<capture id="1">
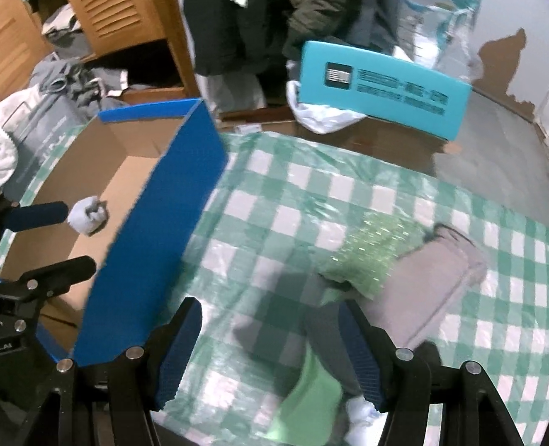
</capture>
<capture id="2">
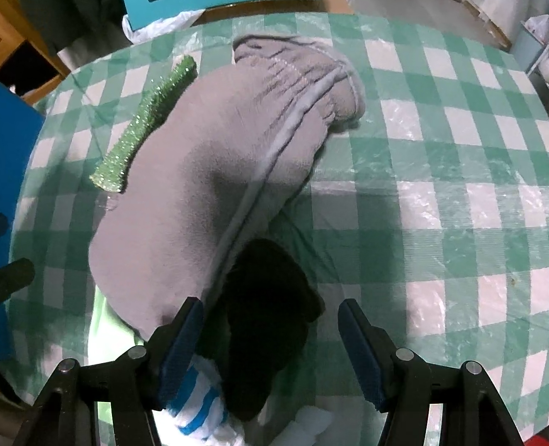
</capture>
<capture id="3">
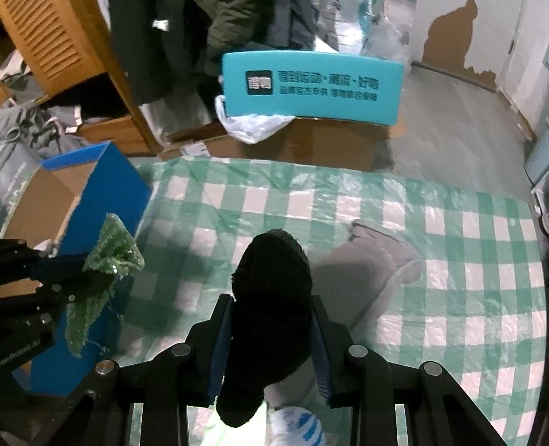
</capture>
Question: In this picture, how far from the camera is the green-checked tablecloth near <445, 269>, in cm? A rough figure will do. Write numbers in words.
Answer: twenty-six centimetres

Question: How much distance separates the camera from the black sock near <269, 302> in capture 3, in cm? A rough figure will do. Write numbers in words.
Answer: eleven centimetres

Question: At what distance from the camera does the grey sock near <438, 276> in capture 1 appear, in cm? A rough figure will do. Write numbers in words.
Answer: twenty-one centimetres

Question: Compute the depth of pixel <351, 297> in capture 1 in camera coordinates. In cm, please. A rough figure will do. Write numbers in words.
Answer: twenty-three centimetres

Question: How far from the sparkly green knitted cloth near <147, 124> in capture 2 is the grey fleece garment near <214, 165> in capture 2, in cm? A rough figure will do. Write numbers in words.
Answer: five centimetres

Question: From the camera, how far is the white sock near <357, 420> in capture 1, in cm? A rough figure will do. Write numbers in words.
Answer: seventeen centimetres

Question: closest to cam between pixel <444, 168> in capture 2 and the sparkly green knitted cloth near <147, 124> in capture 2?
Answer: the sparkly green knitted cloth near <147, 124> in capture 2

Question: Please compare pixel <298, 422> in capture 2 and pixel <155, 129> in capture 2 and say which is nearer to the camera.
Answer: pixel <298, 422> in capture 2

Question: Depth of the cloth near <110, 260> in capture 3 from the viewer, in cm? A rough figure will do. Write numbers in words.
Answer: fourteen centimetres

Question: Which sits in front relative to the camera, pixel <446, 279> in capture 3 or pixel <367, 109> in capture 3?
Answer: pixel <446, 279> in capture 3

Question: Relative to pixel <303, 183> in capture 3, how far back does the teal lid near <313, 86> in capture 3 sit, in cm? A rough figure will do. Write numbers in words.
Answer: ten centimetres

